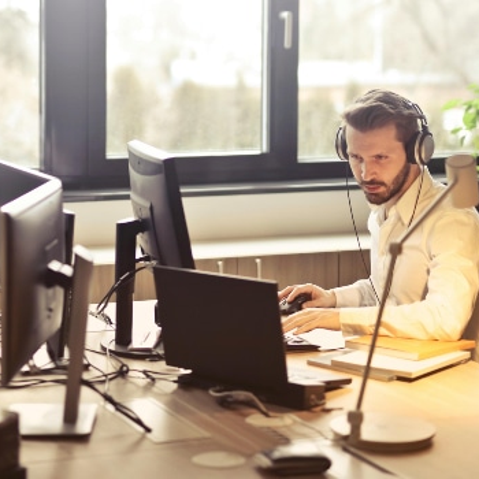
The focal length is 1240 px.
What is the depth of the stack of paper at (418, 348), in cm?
263.1
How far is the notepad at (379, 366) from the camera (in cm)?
253.3
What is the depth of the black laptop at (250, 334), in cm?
231.4
